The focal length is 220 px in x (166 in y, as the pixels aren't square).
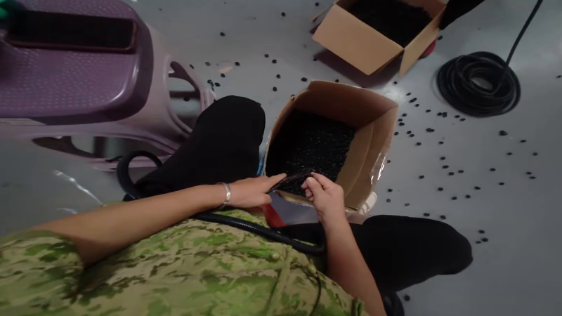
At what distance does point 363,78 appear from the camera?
0.988 meters

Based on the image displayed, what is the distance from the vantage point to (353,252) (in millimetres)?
362

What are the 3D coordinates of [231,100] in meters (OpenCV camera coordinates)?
(-0.103, -0.163, 0.484)

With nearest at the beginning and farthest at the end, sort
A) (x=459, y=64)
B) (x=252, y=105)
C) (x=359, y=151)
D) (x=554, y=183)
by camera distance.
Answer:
(x=252, y=105) < (x=359, y=151) < (x=459, y=64) < (x=554, y=183)

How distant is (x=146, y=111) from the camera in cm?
42.5

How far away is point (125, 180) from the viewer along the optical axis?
392mm

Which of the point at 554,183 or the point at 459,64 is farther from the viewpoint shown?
the point at 554,183

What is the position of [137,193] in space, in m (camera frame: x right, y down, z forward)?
(-0.224, 0.073, 0.379)

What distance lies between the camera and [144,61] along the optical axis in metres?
0.408

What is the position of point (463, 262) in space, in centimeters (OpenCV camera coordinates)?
(33.7, 25.6, 39.1)

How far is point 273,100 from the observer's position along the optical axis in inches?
35.27

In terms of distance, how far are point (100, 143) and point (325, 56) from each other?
3.259ft

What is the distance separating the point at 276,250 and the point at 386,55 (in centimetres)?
93.8

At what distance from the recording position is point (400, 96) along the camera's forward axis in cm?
100.3

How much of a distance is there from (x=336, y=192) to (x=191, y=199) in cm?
24.4

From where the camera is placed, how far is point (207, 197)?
329mm

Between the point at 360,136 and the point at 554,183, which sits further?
the point at 554,183

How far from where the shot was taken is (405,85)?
100.4 centimetres

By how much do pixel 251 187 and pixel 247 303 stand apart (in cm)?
23.0

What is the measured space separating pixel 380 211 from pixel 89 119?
938 millimetres

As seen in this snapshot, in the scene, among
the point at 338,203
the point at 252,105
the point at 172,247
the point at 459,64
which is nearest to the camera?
the point at 172,247

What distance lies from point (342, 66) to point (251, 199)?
941 millimetres
